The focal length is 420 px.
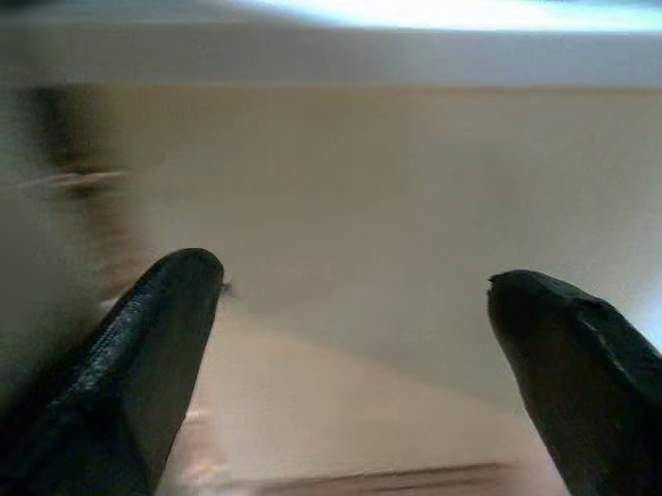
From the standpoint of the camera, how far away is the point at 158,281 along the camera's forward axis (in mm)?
78

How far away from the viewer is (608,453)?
6.4cm

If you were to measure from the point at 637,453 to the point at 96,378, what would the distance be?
0.078 meters

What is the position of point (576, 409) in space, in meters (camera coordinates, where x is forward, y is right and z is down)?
(0.071, 0.042, 0.029)

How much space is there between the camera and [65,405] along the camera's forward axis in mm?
56

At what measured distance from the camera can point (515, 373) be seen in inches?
3.75

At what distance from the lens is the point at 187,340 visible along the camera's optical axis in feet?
0.264

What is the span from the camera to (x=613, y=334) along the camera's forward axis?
0.069 meters

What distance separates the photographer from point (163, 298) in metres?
0.073

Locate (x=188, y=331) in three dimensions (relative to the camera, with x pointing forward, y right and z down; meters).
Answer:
(0.080, -0.027, 0.017)

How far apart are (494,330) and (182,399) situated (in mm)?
74

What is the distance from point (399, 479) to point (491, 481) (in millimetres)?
190

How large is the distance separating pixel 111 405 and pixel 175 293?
0.073ft

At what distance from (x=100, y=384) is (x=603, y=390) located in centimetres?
7.5

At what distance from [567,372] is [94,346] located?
78 millimetres

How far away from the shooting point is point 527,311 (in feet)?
0.286

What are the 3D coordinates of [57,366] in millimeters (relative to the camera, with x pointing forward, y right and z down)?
(61, -40, 18)

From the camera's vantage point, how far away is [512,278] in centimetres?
9.8
